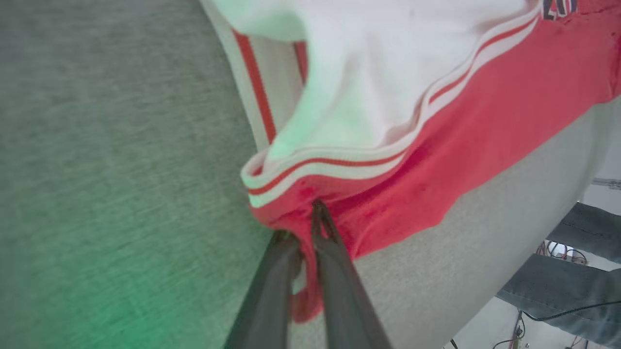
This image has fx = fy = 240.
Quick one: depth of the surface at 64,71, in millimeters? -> Roughly 65 mm from the viewpoint.
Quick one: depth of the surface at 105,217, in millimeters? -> Roughly 73 mm from the viewpoint.
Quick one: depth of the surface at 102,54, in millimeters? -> Roughly 68 mm from the viewpoint.
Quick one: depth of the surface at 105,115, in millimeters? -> Roughly 70 mm from the viewpoint.
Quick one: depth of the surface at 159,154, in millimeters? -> Roughly 77 mm from the viewpoint.
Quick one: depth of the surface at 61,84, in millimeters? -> Roughly 65 mm from the viewpoint.
